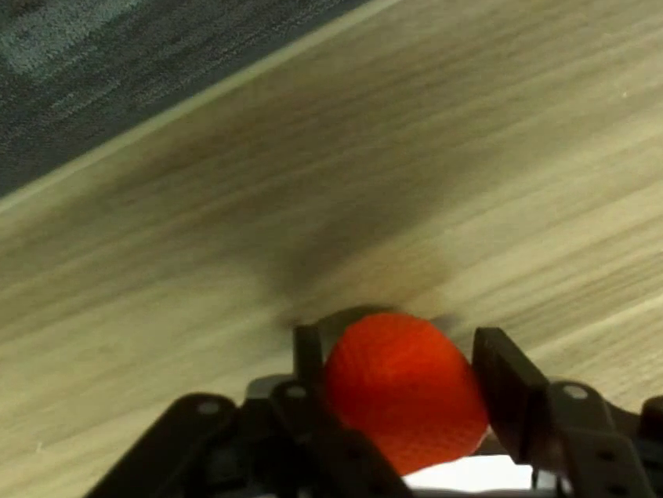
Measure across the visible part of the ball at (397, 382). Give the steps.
Actual size ≈ 4.6 cm
Opposite edges: (343, 332), (472, 451)
Apparent size = √((472 - 343)² + (451 - 332)²) = 176 px
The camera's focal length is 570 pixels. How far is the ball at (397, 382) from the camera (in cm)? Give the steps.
Distance from the camera = focal length · actual size / apparent size = 570 · 4.6 / 176 = 14.9 cm
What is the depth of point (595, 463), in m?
0.10
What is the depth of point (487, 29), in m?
0.15
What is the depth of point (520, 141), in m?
0.16
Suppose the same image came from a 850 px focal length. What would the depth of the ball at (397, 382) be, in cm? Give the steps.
Distance from the camera = focal length · actual size / apparent size = 850 · 4.6 / 176 = 22.2 cm
